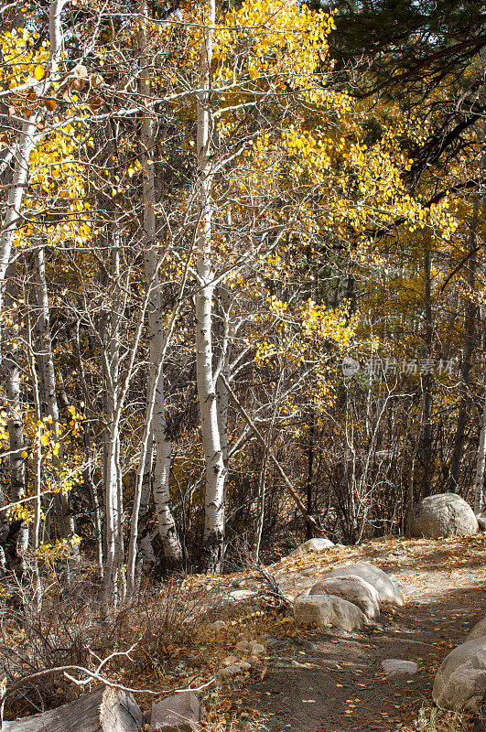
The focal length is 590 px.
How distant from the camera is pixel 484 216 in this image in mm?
9055

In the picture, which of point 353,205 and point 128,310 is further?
point 128,310

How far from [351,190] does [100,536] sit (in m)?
6.47

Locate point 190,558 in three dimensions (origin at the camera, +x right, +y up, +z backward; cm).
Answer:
(-89, -329, -1002)

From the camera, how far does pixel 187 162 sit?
9438 mm

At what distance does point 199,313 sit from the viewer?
289 inches

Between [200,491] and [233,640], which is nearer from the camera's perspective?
[233,640]

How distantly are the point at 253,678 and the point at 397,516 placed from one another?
22.3 feet

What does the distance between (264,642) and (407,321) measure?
9.96 metres

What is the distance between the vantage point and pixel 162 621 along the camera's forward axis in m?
4.44

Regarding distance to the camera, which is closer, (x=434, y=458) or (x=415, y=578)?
(x=415, y=578)

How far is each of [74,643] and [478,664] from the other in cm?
244

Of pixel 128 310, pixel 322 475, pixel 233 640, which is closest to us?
pixel 233 640

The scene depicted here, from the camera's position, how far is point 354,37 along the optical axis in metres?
6.74

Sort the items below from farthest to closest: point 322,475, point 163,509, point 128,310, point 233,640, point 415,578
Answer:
point 322,475 → point 128,310 → point 163,509 → point 415,578 → point 233,640

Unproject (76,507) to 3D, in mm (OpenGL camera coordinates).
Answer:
(-3342, -2837, -11773)

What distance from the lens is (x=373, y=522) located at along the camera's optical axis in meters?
10.4

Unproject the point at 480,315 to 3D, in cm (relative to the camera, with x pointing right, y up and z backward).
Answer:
(501, 107, -1236)

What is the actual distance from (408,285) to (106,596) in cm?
1003

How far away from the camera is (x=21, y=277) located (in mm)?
6082

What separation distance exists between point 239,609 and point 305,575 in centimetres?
221

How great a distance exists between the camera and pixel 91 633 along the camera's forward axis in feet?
13.5

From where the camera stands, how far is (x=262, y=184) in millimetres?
7848
